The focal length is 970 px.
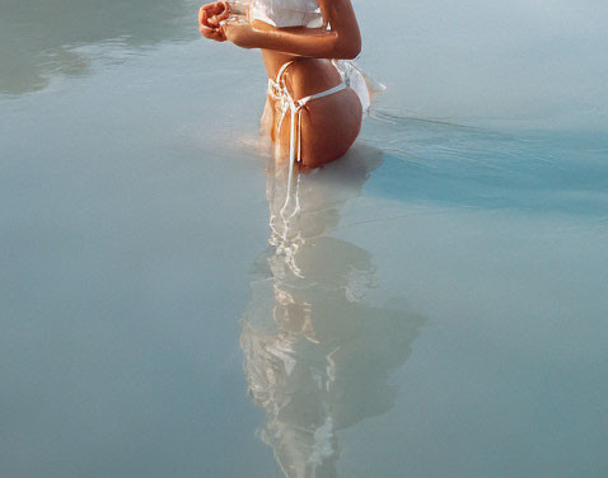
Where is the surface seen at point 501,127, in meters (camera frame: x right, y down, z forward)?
(0.70, -0.40, 3.49)

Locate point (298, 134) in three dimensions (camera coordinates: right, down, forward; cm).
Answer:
(-2, -32, 300)

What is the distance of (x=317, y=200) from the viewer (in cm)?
287

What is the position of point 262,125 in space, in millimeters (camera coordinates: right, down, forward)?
(-141, -388, 3303)

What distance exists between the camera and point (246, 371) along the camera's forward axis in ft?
6.61

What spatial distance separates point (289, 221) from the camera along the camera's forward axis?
2.73m

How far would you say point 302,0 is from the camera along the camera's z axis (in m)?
2.80

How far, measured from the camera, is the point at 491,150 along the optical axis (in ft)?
10.7

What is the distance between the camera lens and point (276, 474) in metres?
1.72

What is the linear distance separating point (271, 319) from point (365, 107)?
1.28 m

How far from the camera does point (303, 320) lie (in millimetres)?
2210

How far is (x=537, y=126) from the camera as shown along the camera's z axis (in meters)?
3.51

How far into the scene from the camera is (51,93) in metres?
3.85
